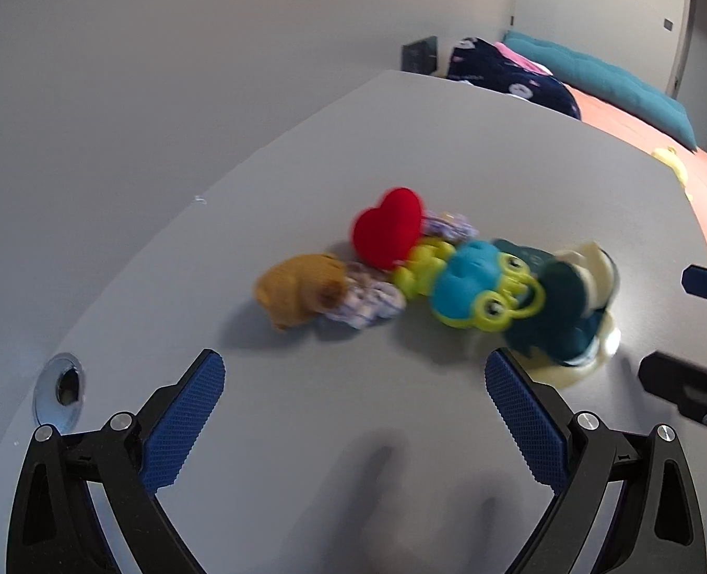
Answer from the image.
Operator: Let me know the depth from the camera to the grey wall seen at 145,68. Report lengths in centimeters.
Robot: Approximately 15 cm.
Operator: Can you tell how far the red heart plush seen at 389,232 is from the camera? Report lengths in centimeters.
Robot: Roughly 17 cm from the viewpoint.
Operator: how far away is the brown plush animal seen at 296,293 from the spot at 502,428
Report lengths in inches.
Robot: Estimated: 5 in.
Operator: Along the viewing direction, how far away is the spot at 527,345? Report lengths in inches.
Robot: Roughly 6 in from the viewpoint.
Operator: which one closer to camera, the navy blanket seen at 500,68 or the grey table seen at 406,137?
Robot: It looks like the grey table is nearer.
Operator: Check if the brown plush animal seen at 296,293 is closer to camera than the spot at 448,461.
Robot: no
